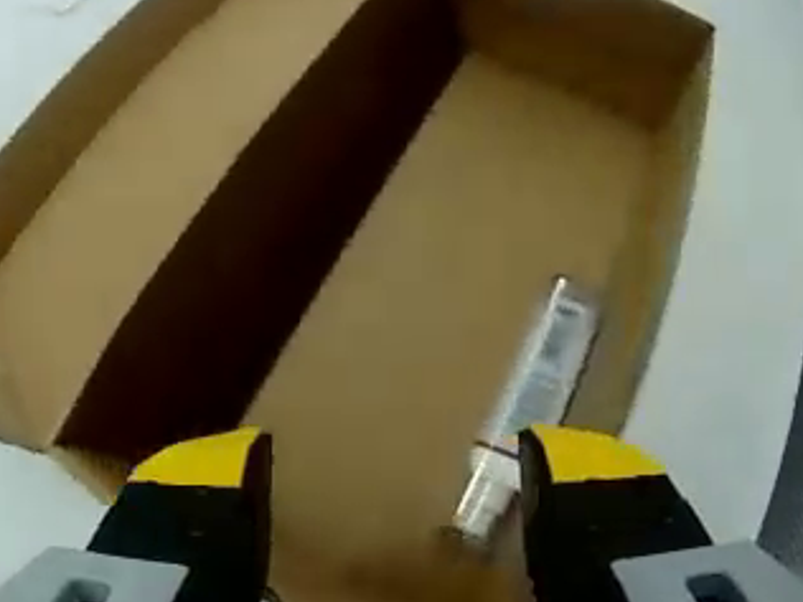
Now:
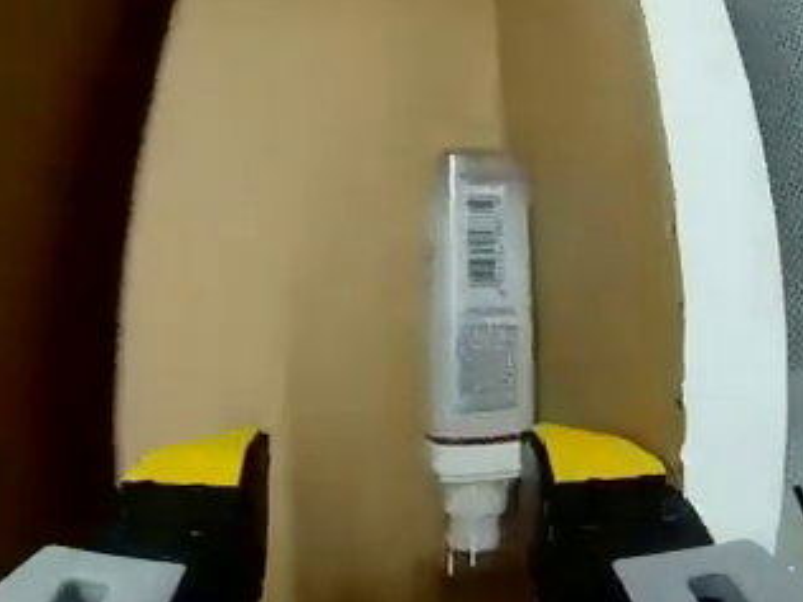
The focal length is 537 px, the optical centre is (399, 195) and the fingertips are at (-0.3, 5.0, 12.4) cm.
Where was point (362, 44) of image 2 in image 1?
[536, 191]
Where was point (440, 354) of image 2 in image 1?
[506, 396]
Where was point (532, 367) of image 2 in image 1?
[560, 419]
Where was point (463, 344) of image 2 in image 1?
[522, 393]
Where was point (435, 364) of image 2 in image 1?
[501, 401]
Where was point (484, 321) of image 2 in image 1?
[539, 382]
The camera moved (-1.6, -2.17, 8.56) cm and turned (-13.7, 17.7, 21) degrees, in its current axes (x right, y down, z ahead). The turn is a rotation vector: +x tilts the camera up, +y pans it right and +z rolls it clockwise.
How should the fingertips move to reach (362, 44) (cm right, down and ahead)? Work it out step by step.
In image 1: (536, 191)
Lens distortion: too large to triangulate
Depth by eye ≈ 18.8 cm
Right of the camera = (x - centre x) * depth / focal length = (362 - 399) * 18.8 / 537 = -1.3 cm
Down from the camera = (y - centre y) * depth / focal length = (44 - 195) * 18.8 / 537 = -5.3 cm
From the fingertips = (right, down, depth) - fingertips = (-1.3, -5.3, 18.8) - (-0.3, 5.0, 12.4) = (-1.0, -10.3, 6.4) cm
Would closing now pinch that exact spot? no
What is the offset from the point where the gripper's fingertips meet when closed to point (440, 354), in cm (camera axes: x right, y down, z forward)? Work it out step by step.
In image 1: (506, 396)
Lens distortion: small
Without the rotation = (506, 396) rotated by (13.7, -17.7, -21) degrees = (378, 240)
Parallax in y = 240 - 354 = -114 px
Pixels from centre = 240 - 195 = 45 px
Depth = (focal length * move down - pixels from centre * move ahead) / parallax = (537 * (-2.17) - 45 * 8.56) / (-114) = (-1165.29 - 385.2) / (-114) = -1550.49 / (-114) = 13.6 cm
Right of the camera ≈ 1.1 cm
Down from the camera ≈ 4.2 cm
From the fingertips = (right, down, depth) - fingertips = (1.1, 4.2, 13.6) - (-0.3, 5.0, 12.4) = (1.4, -0.8, 1.2) cm
Would closing now pinch that exact spot? maybe
